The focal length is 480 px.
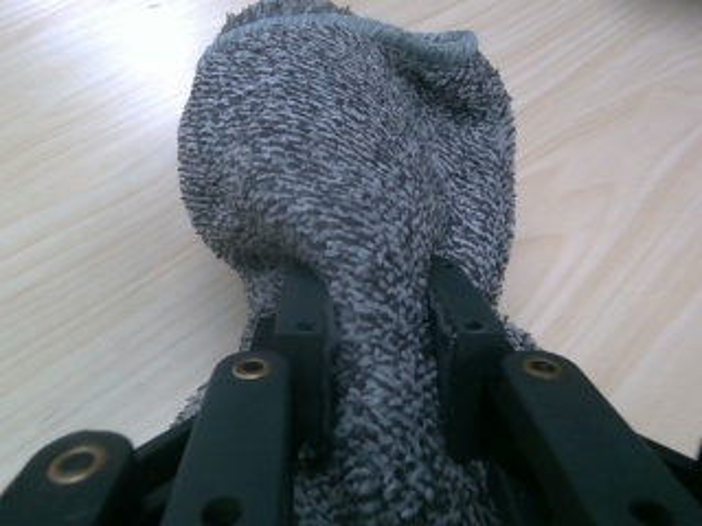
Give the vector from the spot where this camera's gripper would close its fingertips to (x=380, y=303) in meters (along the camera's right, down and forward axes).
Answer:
(0.001, -0.001, -0.040)

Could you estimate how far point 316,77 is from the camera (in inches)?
3.65

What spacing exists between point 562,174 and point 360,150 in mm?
153

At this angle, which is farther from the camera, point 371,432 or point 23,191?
point 23,191

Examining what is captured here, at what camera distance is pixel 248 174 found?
86mm

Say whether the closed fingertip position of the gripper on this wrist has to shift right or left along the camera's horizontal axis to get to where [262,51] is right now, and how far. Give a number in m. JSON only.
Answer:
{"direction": "left", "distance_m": 0.022}

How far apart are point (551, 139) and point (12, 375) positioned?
23.1 centimetres

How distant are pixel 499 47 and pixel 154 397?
0.234m

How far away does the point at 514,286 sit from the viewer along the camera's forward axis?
179 millimetres

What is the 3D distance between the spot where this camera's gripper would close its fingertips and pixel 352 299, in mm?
40

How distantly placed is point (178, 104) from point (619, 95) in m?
0.212

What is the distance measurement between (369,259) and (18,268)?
0.495 ft

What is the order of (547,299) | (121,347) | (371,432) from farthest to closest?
(547,299), (121,347), (371,432)

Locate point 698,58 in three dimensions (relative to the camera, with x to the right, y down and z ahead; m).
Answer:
(0.183, -0.108, 0.260)

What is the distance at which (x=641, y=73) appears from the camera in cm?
25.0

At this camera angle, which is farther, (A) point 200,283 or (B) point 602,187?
(B) point 602,187

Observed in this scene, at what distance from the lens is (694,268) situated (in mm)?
190

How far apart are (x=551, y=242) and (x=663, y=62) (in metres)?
0.144

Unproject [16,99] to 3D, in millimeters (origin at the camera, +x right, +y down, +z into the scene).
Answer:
(-151, -74, 205)

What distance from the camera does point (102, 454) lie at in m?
0.055

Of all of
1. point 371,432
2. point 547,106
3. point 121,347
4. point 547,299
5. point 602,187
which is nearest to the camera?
point 371,432

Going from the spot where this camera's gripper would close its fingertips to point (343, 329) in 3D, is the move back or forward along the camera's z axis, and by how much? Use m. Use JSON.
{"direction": "back", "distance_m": 0.041}

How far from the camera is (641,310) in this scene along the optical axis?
178mm

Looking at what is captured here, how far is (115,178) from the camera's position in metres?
0.188

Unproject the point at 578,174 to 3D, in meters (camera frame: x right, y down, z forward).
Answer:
(0.098, -0.038, 0.210)

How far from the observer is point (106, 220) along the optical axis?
0.583 feet
